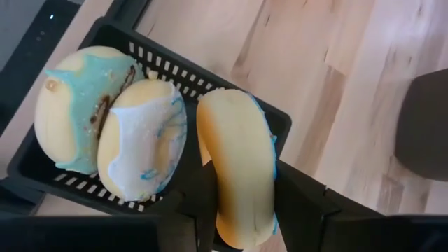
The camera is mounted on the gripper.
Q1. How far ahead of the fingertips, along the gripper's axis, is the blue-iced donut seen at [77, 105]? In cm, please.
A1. 1.5cm

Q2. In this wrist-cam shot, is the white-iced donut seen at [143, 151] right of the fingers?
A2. no

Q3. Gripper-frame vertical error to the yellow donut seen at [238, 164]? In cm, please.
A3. up: 1.4cm

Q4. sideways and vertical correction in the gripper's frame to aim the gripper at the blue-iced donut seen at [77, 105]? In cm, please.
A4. left: 8.6cm, up: 2.7cm

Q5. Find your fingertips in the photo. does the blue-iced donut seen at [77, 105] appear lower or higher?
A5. higher

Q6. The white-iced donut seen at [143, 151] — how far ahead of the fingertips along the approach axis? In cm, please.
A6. 2.1cm

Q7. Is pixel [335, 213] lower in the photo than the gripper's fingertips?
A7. yes

